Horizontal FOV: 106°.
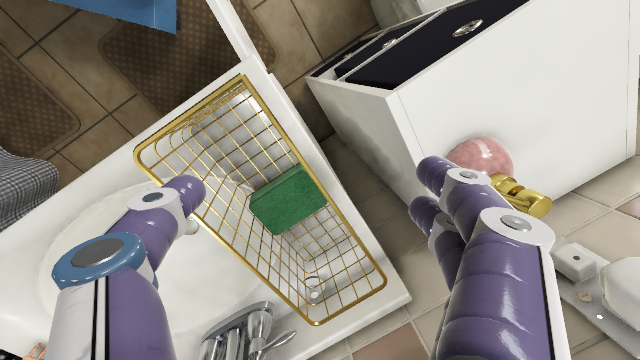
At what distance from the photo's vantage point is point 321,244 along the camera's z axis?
419 millimetres

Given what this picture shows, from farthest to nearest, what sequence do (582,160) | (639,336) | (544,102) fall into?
(582,160), (544,102), (639,336)

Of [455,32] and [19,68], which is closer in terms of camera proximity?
[455,32]

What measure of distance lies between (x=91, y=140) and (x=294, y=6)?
1.03 m

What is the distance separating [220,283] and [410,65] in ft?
1.67

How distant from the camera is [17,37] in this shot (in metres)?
0.88

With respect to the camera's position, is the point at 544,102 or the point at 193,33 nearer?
the point at 544,102

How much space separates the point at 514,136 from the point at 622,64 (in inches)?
5.91

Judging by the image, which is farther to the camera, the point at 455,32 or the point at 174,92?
the point at 174,92

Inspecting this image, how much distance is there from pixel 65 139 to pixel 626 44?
1.63 meters

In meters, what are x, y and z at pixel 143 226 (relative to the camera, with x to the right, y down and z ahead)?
(-0.062, 0.016, 0.085)

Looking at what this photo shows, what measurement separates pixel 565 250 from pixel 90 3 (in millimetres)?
1237

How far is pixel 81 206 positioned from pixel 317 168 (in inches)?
12.72

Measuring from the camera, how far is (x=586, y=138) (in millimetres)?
343

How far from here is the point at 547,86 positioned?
0.30m

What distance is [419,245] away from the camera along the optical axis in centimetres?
45.7

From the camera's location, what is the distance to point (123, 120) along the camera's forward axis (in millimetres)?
1045

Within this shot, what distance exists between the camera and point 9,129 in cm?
98.5

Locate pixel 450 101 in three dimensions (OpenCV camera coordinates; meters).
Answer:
(0.154, -0.093, 0.288)

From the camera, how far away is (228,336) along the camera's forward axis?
17.00 inches

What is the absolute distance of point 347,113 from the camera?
1.864 ft

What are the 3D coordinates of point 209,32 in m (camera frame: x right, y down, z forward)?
(-0.436, -0.582, 0.961)

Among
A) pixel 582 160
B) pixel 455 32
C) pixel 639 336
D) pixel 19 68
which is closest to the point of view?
pixel 639 336
